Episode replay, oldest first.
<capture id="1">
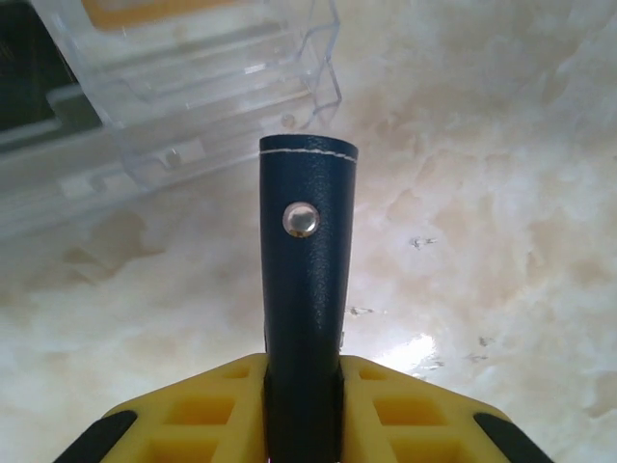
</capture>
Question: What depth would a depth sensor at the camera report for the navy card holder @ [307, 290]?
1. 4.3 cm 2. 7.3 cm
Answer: 2

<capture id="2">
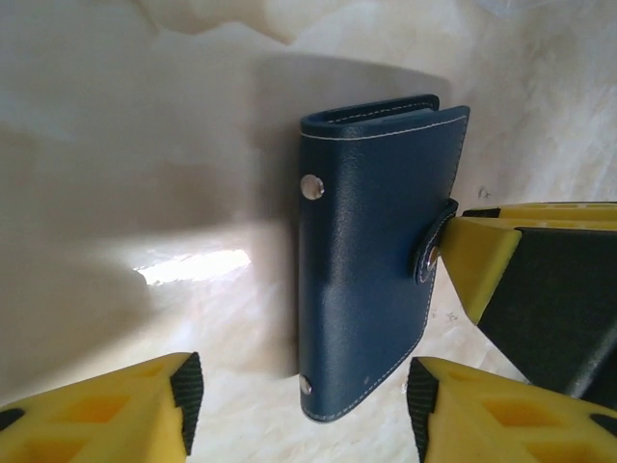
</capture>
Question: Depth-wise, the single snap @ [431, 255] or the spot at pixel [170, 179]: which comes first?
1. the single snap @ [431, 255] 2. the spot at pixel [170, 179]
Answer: 2

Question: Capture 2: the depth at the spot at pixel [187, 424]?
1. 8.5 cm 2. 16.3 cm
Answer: 1

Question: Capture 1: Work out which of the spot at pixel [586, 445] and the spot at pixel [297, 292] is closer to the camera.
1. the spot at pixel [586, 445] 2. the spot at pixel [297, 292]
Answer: 2

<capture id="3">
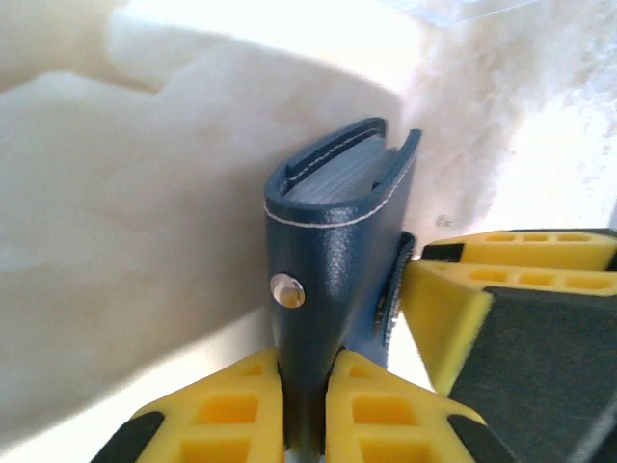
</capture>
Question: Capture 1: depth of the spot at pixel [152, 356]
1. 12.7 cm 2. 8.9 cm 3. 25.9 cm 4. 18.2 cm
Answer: 4

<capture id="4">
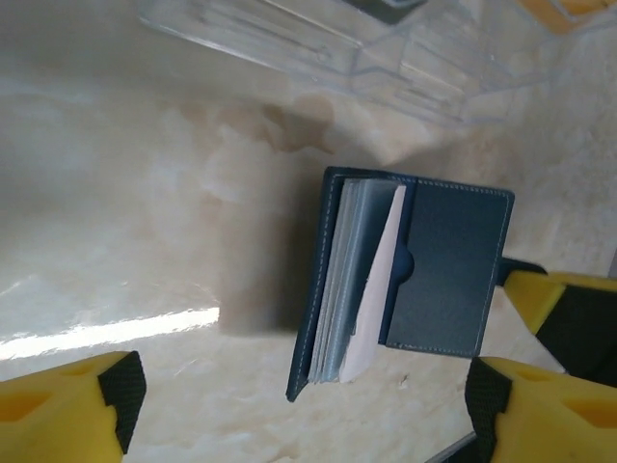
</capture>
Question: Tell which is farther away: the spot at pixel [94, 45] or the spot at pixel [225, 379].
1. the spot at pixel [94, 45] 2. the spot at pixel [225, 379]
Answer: 2

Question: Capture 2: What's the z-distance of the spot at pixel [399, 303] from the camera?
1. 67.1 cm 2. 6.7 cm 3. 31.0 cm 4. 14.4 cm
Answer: 4

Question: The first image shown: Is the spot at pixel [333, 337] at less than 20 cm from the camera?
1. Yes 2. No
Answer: 1

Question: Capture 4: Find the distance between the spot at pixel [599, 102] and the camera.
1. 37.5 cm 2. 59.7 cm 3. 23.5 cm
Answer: 1

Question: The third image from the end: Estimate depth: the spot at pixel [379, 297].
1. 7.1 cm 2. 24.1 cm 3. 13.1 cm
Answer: 3

